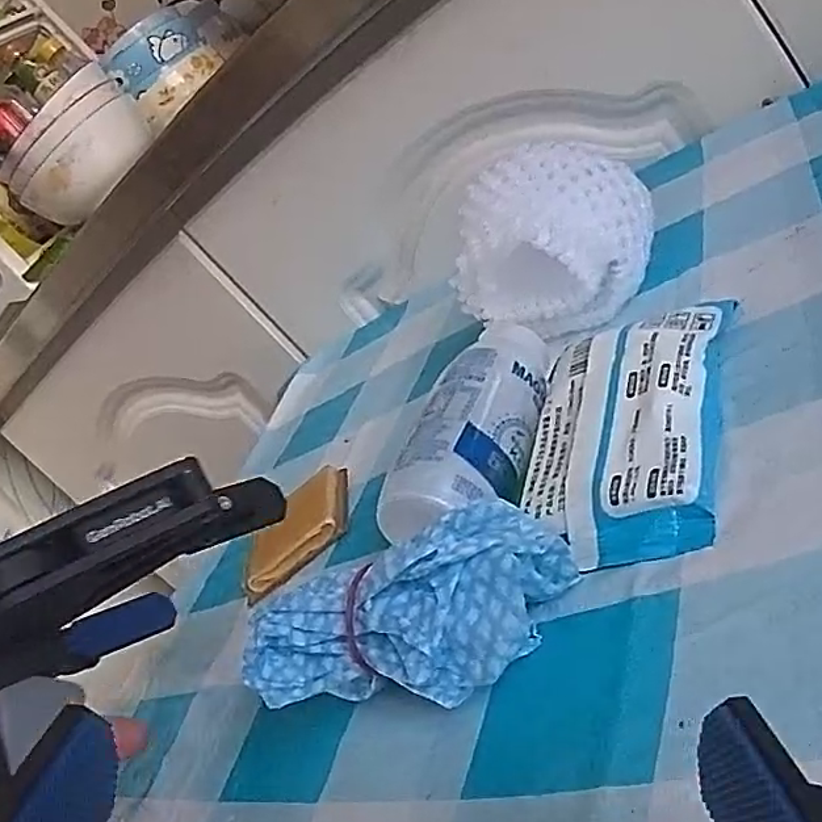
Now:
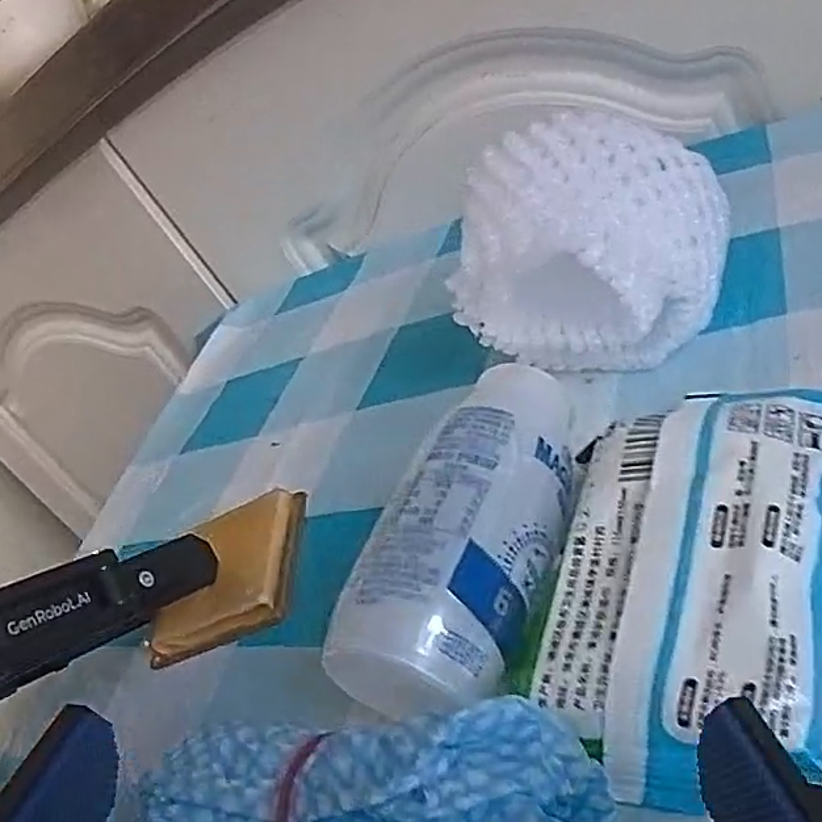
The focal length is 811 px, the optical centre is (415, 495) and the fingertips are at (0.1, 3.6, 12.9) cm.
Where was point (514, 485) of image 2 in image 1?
[498, 390]
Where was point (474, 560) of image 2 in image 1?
[471, 433]
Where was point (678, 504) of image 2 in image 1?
[604, 379]
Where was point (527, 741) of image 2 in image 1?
[507, 519]
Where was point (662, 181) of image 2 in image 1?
[589, 183]
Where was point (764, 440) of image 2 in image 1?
[663, 330]
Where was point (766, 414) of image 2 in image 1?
[668, 317]
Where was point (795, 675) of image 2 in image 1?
[685, 458]
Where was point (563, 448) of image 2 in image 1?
[536, 371]
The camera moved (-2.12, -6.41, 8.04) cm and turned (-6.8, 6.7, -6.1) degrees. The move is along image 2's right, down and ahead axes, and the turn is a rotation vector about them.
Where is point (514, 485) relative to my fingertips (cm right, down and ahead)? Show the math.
In image 1: (498, 390)
Lens distortion: small
Corrected for the turn = (498, 390) rotated by (6.8, -6.7, 6.1) degrees = (420, 296)
Shift in y = 296 - 485 = -189 px
Pixels from centre = 296 - 495 = -199 px
Depth = (focal length * move down - pixels from centre * move ahead) / shift = (811 * (-6.41) - (-199) * 8.04) / (-189) = (-5198.51 - (-1599.96)) / (-189) = -3598.55 / (-189) = 19.0 cm
Right of the camera = (x - centre x) * depth / focal length = (514 - 415) * 19.0 / 811 = 2.3 cm
Down from the camera = (y - centre y) * depth / focal length = (485 - 495) * 19.0 / 811 = -0.2 cm
Offset = (right, down, depth) - fingertips = (2.3, -0.2, 19.0) - (0.1, 3.6, 12.9) = (2.2, -3.8, 6.1) cm
Would the fingertips close on that exact spot? no
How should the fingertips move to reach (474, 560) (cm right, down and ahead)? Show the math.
In image 1: (471, 433)
Lens distortion: small
Corrected for the turn = (471, 433) rotated by (6.8, -6.7, 6.1) degrees = (388, 336)
Shift in y = 336 - 560 = -224 px
Pixels from centre = 336 - 495 = -159 px
Depth = (focal length * move down - pixels from centre * move ahead) / shift = (811 * (-6.41) - (-159) * 8.04) / (-224) = (-5198.51 - (-1278.36)) / (-224) = -3920.15 / (-224) = 17.5 cm
Right of the camera = (x - centre x) * depth / focal length = (474 - 415) * 17.5 / 811 = 1.3 cm
Down from the camera = (y - centre y) * depth / focal length = (560 - 495) * 17.5 / 811 = 1.4 cm
Offset = (right, down, depth) - fingertips = (1.3, 1.4, 17.5) - (0.1, 3.6, 12.9) = (1.2, -2.2, 4.6) cm
Would the fingertips close on that exact spot? no
